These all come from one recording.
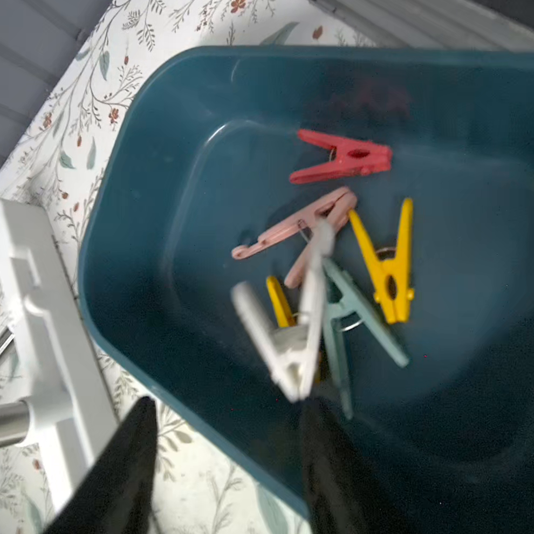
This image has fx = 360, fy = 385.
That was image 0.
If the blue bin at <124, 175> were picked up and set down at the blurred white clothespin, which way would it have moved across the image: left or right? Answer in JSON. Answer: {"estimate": "right"}
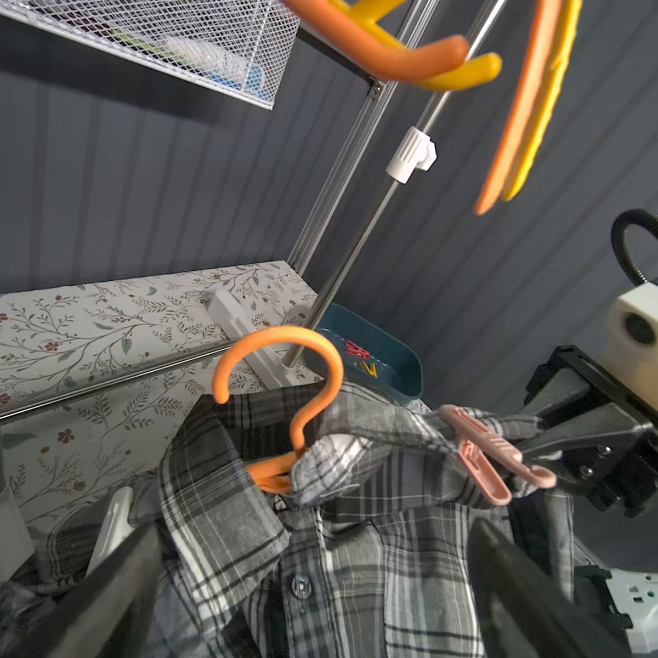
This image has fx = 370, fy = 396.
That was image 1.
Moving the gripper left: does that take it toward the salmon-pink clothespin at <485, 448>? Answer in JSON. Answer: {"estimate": false}
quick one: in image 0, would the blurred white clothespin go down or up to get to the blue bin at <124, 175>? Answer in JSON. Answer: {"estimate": "up"}
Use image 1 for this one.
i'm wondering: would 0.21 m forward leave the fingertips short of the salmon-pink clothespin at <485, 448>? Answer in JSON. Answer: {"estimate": false}
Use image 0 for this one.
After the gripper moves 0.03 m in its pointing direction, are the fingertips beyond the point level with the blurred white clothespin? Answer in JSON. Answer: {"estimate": false}
